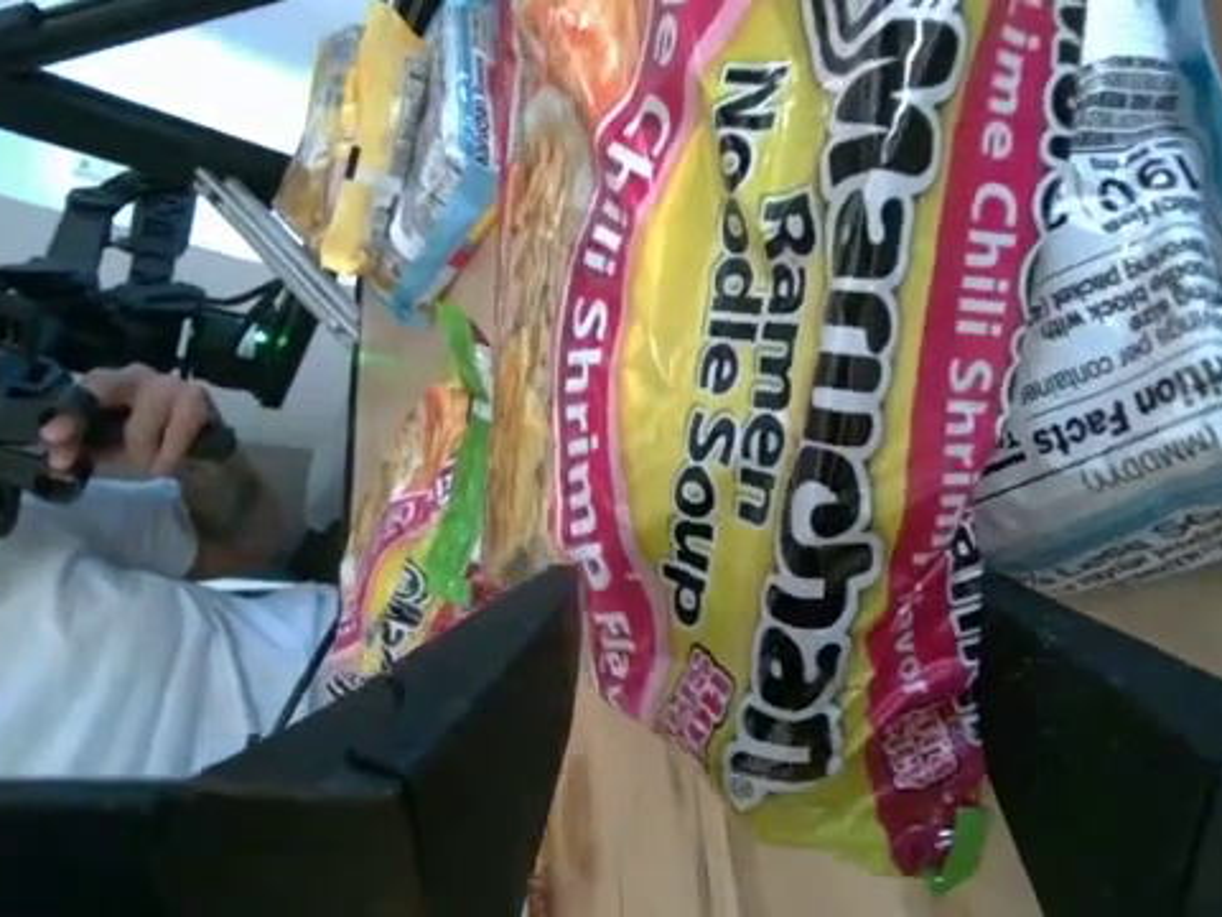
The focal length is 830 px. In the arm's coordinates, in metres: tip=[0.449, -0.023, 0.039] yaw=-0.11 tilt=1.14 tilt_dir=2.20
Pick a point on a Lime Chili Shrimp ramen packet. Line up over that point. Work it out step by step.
Lime Chili Shrimp ramen packet: at (798, 436)
Going straight down, the gripper lands at: (765, 599)
Gap right in the image ≈ 0.027 m
Gap up in the image ≈ 0.009 m
Image right, in the arm's axes = (cos(yaw), sin(yaw)) = (cos(-0.11), sin(-0.11)) = (0.994, -0.110)
Image up, in the arm's axes = (-sin(yaw), cos(yaw)) = (0.110, 0.994)
Move = gap right × image right + gap up × image up = 0.027 × (0.994, -0.110) + 0.009 × (0.110, 0.994) = (0.028, 0.006) m
Goal = tip + move = (0.449, -0.023) + (0.028, 0.006) = (0.477, -0.017) m
Distance to move = √(0.028² + 0.006²) = 0.029 m
Lined up before the move (within 0.02 m)? 0.029 ≥ 0.02, so no
